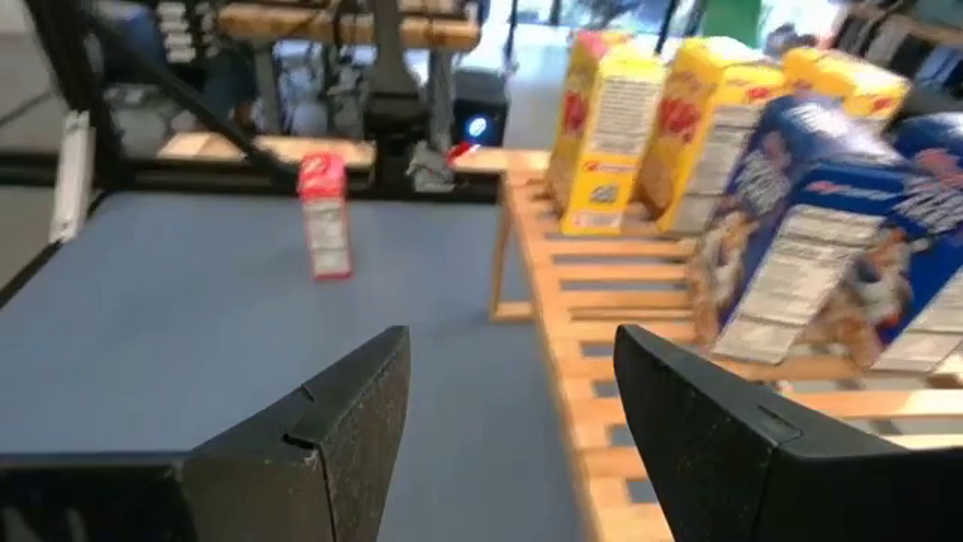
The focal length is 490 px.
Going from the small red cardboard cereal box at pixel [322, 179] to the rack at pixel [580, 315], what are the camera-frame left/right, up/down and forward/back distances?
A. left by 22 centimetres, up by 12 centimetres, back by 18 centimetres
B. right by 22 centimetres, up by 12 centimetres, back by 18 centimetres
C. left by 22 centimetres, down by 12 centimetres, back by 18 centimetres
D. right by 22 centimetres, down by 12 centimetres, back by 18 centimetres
D
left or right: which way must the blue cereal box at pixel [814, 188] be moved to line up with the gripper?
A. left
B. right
A
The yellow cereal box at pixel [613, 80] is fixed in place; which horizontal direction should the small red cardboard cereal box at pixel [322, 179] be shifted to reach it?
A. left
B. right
B
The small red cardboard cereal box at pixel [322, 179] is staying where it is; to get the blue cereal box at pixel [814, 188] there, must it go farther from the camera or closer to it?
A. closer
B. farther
B
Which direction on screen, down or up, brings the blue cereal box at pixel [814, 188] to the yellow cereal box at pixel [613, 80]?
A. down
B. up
B
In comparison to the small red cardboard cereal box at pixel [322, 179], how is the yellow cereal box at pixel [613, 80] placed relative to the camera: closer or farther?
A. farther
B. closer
B
